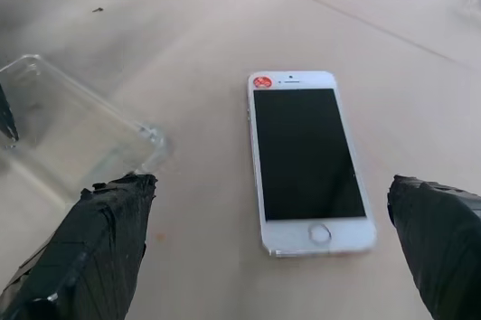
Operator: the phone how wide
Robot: 2.2 inches
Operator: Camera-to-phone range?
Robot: 7.5 inches
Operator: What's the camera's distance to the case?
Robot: 8.0 inches
